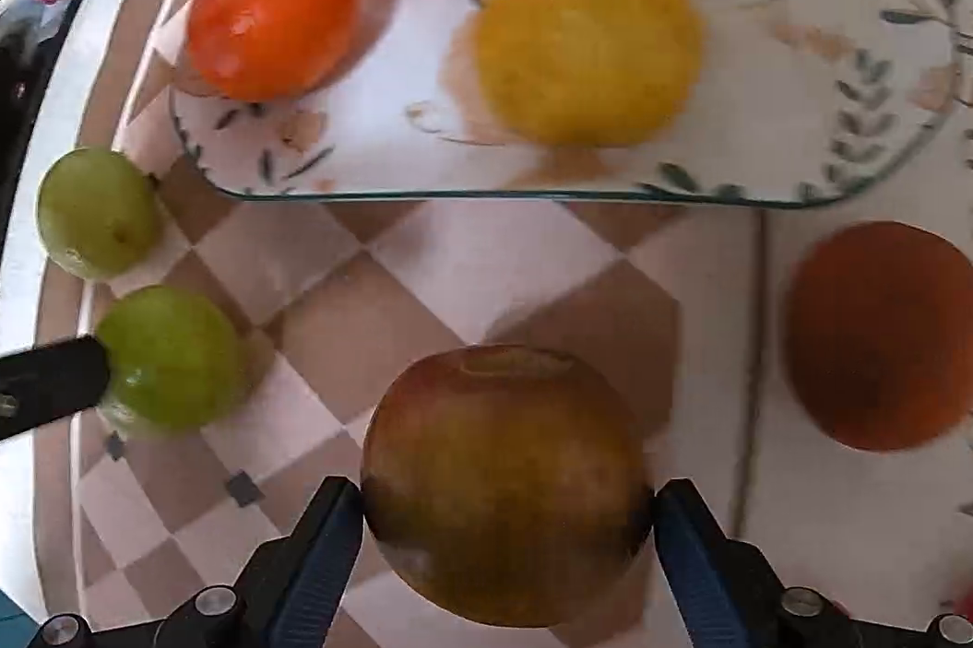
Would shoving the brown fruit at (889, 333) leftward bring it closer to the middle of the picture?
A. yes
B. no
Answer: A. yes
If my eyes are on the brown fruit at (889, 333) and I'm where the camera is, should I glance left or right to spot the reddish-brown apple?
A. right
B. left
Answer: B. left
